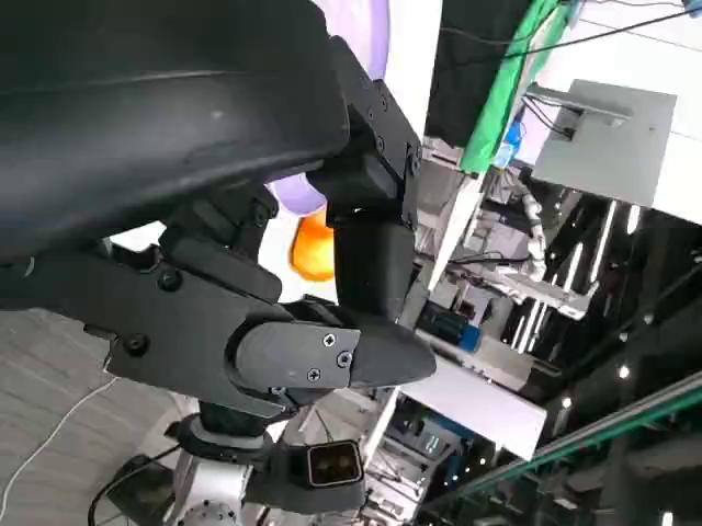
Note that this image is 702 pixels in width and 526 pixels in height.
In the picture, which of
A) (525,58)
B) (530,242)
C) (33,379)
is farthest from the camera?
(530,242)

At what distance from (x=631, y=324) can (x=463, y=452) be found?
88.05 inches

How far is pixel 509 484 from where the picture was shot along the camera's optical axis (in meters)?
4.714

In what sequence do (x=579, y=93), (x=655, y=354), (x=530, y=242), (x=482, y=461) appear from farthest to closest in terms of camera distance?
(x=482, y=461) > (x=655, y=354) > (x=530, y=242) > (x=579, y=93)

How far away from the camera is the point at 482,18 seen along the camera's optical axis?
0.793m

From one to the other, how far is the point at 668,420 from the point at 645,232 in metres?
2.345

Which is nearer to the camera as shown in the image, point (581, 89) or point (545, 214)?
point (581, 89)

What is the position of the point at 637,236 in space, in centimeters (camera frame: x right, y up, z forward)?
(314.4, 32.0, 479.3)

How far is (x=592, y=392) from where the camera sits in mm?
4221

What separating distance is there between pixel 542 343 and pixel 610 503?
8.073 ft

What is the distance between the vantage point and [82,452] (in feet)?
4.472

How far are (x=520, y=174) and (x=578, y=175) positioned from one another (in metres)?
1.121

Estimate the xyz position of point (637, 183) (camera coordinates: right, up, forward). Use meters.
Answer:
(0.825, 0.239, 1.257)

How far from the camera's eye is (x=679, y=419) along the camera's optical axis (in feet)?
10.113

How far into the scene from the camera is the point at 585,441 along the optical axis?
3732 mm

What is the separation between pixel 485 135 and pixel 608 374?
4.018 meters

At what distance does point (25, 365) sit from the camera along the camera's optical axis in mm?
1065

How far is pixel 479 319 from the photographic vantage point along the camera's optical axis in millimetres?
5559

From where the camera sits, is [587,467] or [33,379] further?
[587,467]

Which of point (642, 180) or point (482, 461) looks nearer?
point (642, 180)

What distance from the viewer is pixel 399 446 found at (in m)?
4.716

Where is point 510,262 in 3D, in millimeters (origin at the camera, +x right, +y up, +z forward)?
(937, 13, 2637)

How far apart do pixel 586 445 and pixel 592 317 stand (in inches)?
68.85
